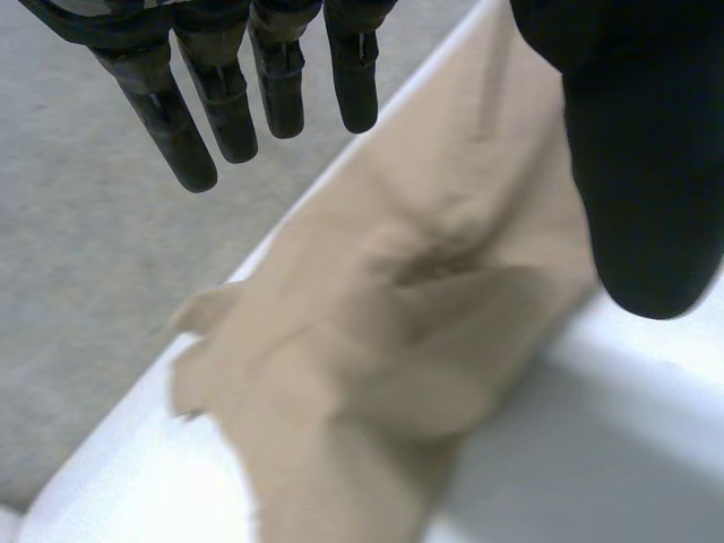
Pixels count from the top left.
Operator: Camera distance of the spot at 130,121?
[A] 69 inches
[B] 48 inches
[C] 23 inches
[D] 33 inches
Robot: [C] 23 inches
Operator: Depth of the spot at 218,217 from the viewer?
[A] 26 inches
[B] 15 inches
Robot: [A] 26 inches
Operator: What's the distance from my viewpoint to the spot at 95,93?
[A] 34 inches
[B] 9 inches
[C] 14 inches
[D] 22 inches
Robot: [D] 22 inches
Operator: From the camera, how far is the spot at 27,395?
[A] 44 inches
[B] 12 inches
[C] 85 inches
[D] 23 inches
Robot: [D] 23 inches
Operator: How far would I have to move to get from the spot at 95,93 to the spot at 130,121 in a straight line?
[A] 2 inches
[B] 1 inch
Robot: [A] 2 inches
